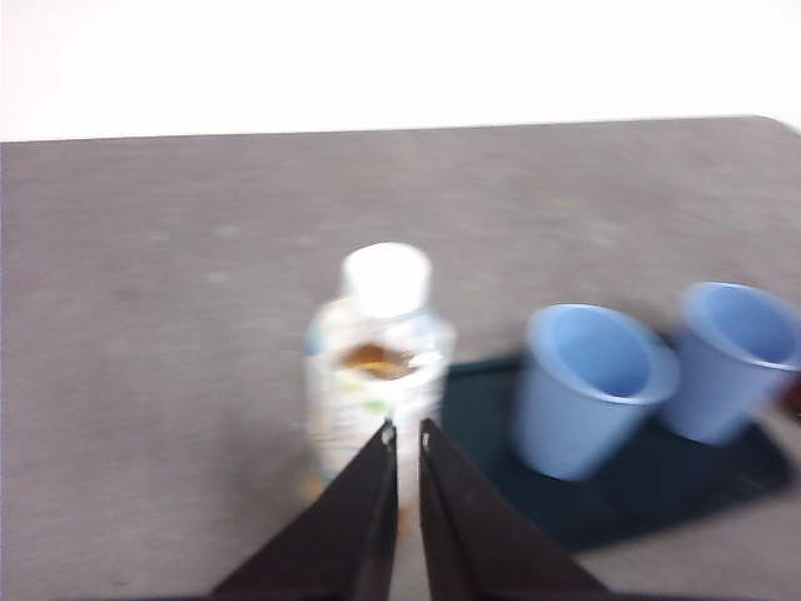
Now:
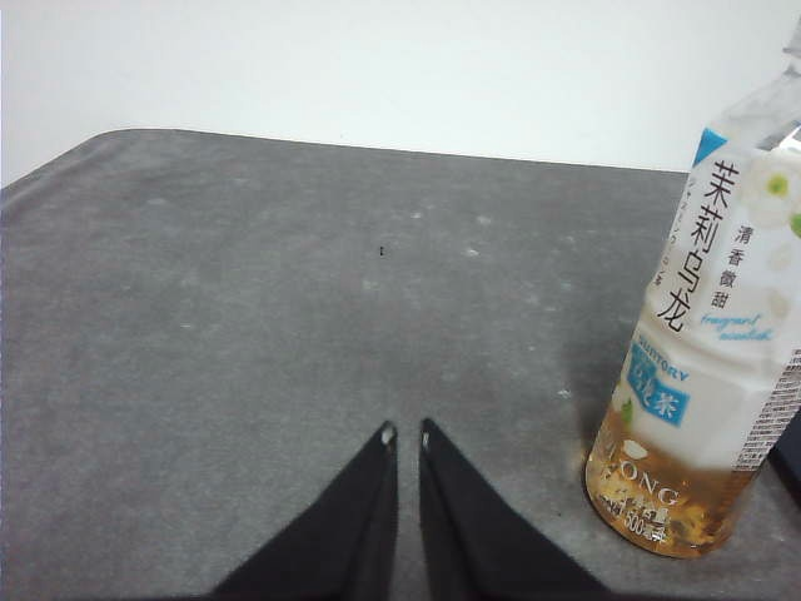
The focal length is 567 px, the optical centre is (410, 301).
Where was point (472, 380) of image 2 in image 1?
[227, 432]
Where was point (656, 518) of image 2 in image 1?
hidden
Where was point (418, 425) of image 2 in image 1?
[185, 493]
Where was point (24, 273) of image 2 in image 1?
out of view
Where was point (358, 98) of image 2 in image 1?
[65, 91]
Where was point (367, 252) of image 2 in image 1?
[112, 301]
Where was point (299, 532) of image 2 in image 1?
on the gripper
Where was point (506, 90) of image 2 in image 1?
[227, 70]
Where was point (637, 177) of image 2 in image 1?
[367, 142]
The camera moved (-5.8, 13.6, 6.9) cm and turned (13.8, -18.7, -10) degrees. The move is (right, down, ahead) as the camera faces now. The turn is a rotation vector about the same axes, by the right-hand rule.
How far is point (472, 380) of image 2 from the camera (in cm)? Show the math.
Match in image 1: (227, 432)
Lens distortion: small
Without the rotation = (227, 432) rotated by (-13.8, 18.7, 10) degrees = (379, 556)
Shift in y = 556 − 380 = 176 px
Pixels from centre = 556 − 301 = 255 px
Depth = (focal length × move down − pixels from centre × move ahead) ÷ shift = (567 × 13.6 − 255 × 6.9) ÷ 176 = (7711.2 − 1759.5) ÷ 176 = 5951.7 ÷ 176 = 33.8 cm
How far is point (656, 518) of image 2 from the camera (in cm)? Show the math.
Match in image 1: hidden, so can't triangulate
Estimated depth ≈ 23.4 cm
